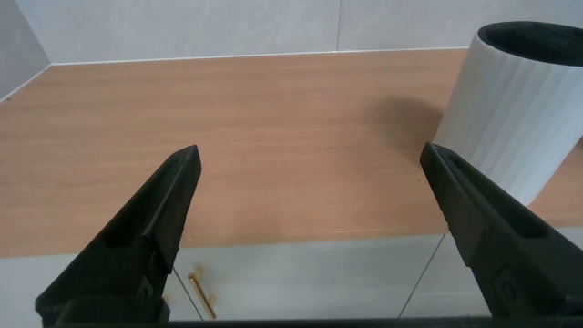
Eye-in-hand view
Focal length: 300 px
pixel (68,190) → pixel (314,131) length (metres):
0.409
range to pixel (294,290) (metres):
0.503
pixel (314,131) depth from viewpoint (metres):
0.549
pixel (68,190)/pixel (37,20) closer to camera:
pixel (68,190)
pixel (19,29) z-depth (metres):
0.706
